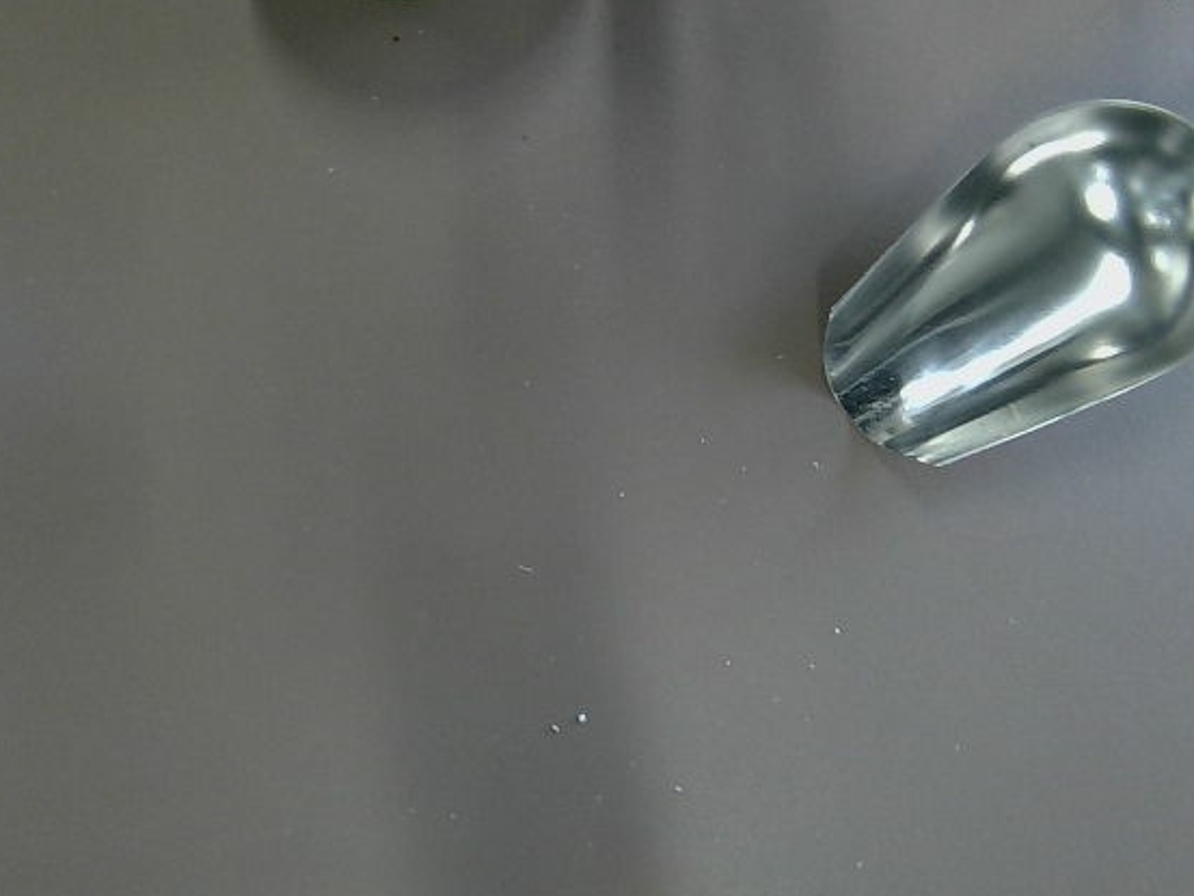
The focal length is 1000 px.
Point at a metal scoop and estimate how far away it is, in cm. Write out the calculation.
Pixel: (1084, 258)
Endpoints: (1024, 128), (1150, 379)
Size in the image = √((1150 − 1024)² + (379 − 128)²) = 281 px
Real size ≈ 10.1 cm
Distance from the camera = focal length × real size / size in the image = 1000 × 10.1 / 281 = 35.9 cm
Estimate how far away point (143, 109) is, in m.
0.402
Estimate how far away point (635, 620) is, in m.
0.382
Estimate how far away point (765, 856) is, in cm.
37.6
